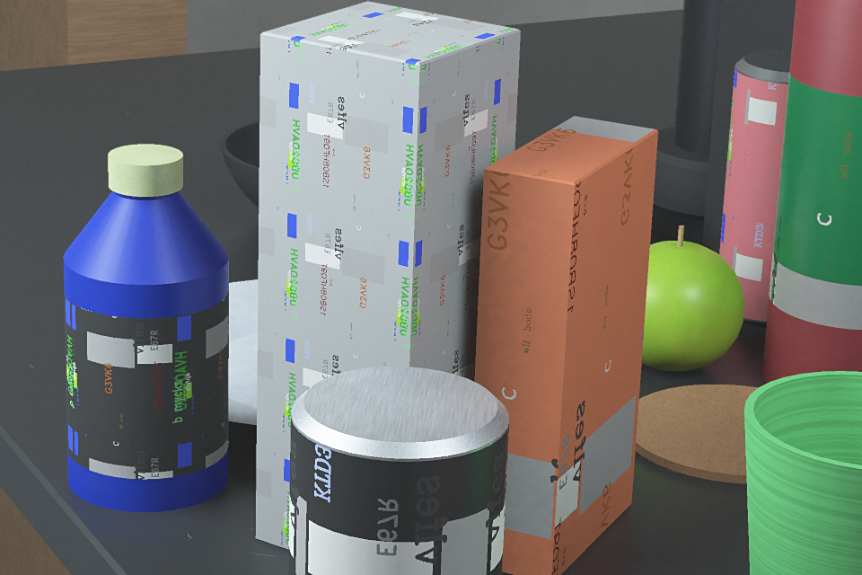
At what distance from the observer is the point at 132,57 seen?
229.3 cm

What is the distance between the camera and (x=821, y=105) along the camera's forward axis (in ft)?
3.378

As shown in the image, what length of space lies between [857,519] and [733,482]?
0.251m

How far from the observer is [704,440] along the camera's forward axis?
3.340 feet

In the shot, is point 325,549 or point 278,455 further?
point 278,455

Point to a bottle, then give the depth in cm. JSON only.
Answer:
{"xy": [146, 343], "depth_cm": 91.3}

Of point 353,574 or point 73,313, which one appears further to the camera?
point 73,313

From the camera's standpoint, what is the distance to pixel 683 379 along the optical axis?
3.596 feet

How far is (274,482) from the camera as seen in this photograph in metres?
0.904

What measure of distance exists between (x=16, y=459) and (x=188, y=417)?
0.346ft

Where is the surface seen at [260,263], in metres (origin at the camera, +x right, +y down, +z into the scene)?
(-0.065, -0.009, 0.877)

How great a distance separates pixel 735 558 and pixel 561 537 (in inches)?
3.05

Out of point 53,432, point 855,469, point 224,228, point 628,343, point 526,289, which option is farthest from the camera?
point 224,228

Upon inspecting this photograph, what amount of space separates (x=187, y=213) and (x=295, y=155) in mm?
87

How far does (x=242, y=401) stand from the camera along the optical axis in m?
1.042

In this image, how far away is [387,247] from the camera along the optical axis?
33.13 inches

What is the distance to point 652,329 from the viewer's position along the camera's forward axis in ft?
3.528

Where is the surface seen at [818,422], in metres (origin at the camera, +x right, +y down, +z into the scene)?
(0.137, 0.048, 0.806)
